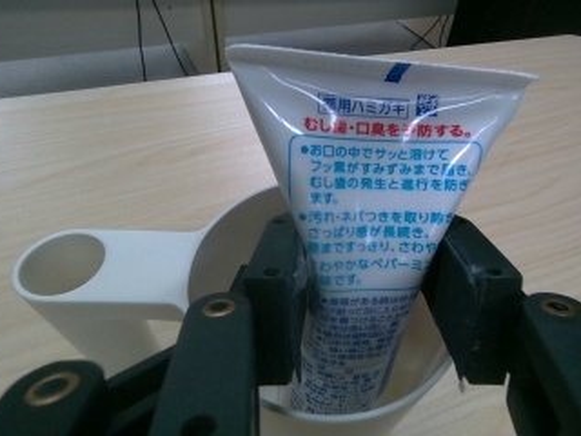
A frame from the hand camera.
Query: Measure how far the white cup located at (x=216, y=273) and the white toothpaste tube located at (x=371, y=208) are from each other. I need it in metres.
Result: around 0.045 m
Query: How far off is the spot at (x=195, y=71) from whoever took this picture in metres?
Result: around 1.393 m
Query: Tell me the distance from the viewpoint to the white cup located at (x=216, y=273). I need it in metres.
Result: around 0.104 m
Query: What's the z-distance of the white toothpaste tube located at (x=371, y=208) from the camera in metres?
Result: around 0.081 m
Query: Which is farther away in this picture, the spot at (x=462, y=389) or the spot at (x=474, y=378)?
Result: the spot at (x=462, y=389)
